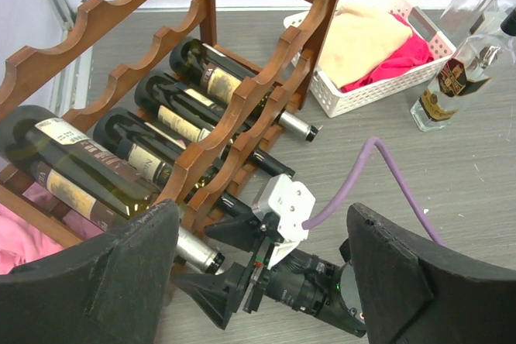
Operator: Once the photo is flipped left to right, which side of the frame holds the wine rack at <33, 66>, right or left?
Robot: right
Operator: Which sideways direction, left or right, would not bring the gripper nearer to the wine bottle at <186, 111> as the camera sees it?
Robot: right
